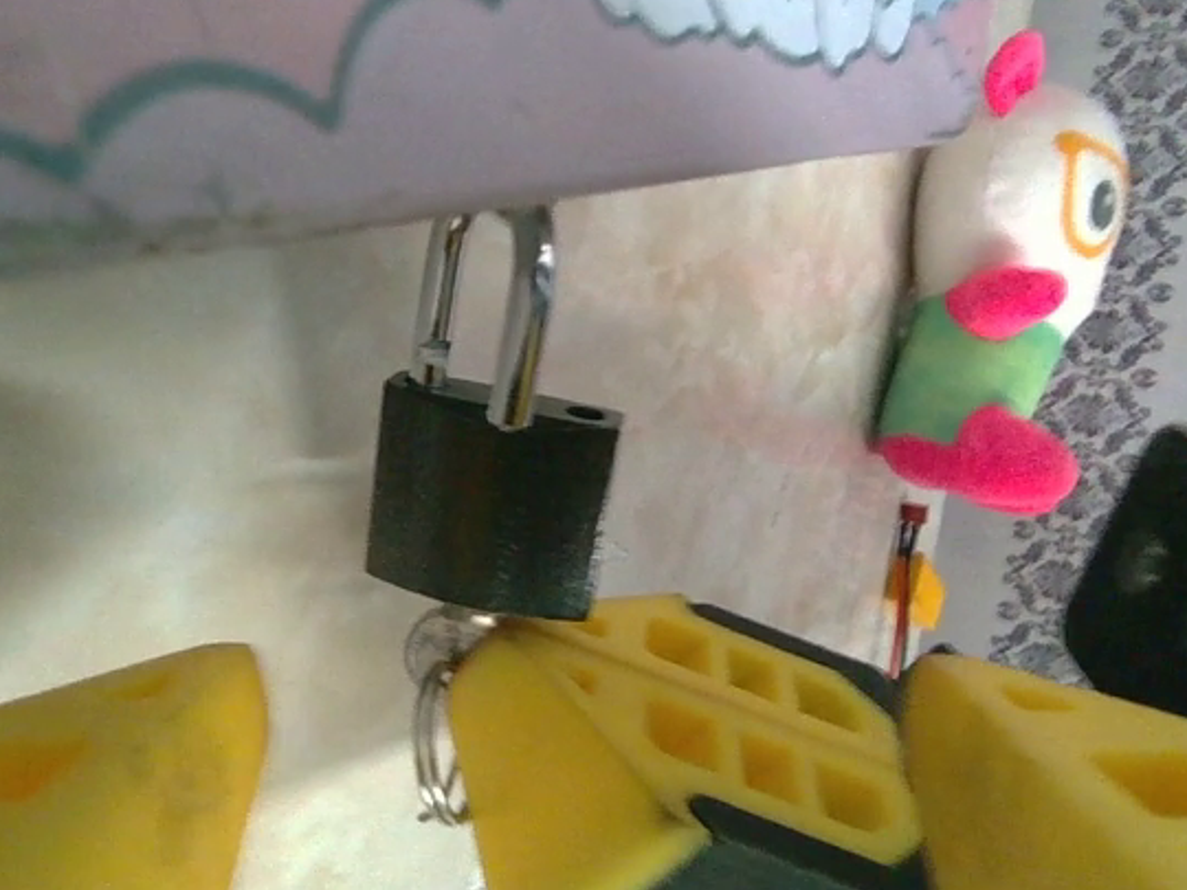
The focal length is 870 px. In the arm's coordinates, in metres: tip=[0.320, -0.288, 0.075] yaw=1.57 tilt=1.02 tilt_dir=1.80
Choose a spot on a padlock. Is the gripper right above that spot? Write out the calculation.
Padlock: pixel (493, 475)
Going straight down, the gripper lands at: (232, 556)
Error right in the picture ≈ 0.012 m
Error up in the picture ≈ 0.017 m
Picture right, in the arm's axes = (cos(yaw), sin(yaw)) = (cos(1.57), sin(1.57)) = (0.001, 1.000)
Picture up, in the arm's axes = (-sin(yaw), cos(yaw)) = (-1.000, 0.001)
Move = error right · picture right + error up · picture up = 0.012 · (0.001, 1.000) + 0.017 · (-1.000, 0.001) = (-0.017, 0.012) m
Target = tip + move = (0.320, -0.288) + (-0.017, 0.012) = (0.303, -0.276) m
Distance to move = √((-0.017)² + 0.012²) = 0.021 m
Lined up (within 0.02 m)? 0.021 ≥ 0.02, so no
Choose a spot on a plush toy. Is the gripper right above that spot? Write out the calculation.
Plush toy: pixel (1021, 201)
Going straight down, the gripper lands at: (232, 556)
Error right in the picture ≈ 0.322 m
Error up in the picture ≈ 0.039 m
Picture right, in the arm's axes = (cos(yaw), sin(yaw)) = (cos(1.57), sin(1.57)) = (0.001, 1.000)
Picture up, in the arm's axes = (-sin(yaw), cos(yaw)) = (-1.000, 0.001)
Move = error right · picture right + error up · picture up = 0.322 · (0.001, 1.000) + 0.039 · (-1.000, 0.001) = (-0.039, 0.322) m
Target = tip + move = (0.320, -0.288) + (-0.039, 0.322) = (0.281, 0.034) m
Distance to move = √((-0.039)² + 0.322²) = 0.324 m
Lined up (within 0.02 m)? 0.324 ≥ 0.02, so no
